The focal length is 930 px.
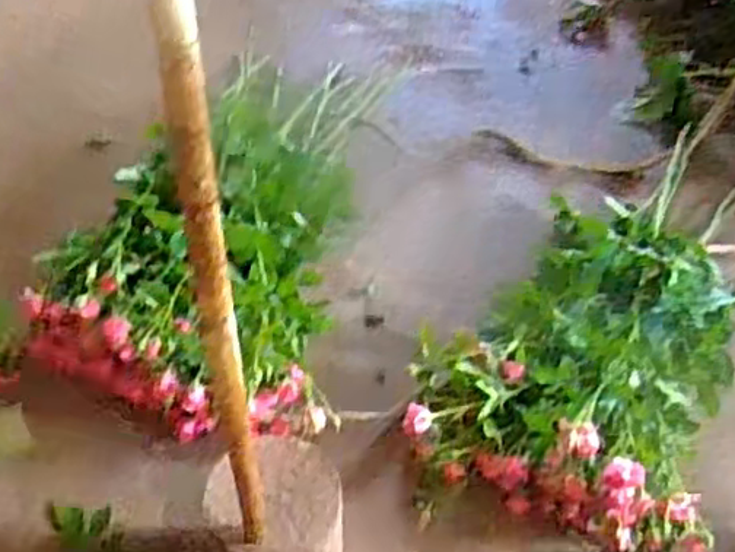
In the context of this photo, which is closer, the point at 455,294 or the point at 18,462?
the point at 18,462

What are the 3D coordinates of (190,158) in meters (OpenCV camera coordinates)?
(-0.091, -0.061, 0.481)

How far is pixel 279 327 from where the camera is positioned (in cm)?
104.5

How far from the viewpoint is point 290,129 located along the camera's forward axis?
143.6cm

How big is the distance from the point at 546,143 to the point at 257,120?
470 mm

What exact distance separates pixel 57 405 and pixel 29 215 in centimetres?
87.4

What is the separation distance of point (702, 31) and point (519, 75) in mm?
319

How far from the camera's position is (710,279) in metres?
1.223

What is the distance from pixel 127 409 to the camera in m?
1.068

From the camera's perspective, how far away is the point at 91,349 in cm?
106.6

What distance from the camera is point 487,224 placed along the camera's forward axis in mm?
1358

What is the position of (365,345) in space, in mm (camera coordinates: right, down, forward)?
(-3, 90, 1200)

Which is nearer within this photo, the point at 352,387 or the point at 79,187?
the point at 352,387

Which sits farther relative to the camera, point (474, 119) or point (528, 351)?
point (474, 119)

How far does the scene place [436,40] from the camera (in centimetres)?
168.4

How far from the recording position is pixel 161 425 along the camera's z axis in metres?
1.070

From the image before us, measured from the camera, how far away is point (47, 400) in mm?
1064

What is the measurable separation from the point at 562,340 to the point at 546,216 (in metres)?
0.312

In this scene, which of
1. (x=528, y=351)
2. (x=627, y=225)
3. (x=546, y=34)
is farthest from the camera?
(x=546, y=34)

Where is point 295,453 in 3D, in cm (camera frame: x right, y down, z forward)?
(-6.7, 16.6, 86.4)

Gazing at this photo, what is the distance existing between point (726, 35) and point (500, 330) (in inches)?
31.06

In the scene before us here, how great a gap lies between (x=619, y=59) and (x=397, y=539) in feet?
3.289

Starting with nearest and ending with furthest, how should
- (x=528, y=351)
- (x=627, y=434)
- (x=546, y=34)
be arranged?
(x=627, y=434) → (x=528, y=351) → (x=546, y=34)
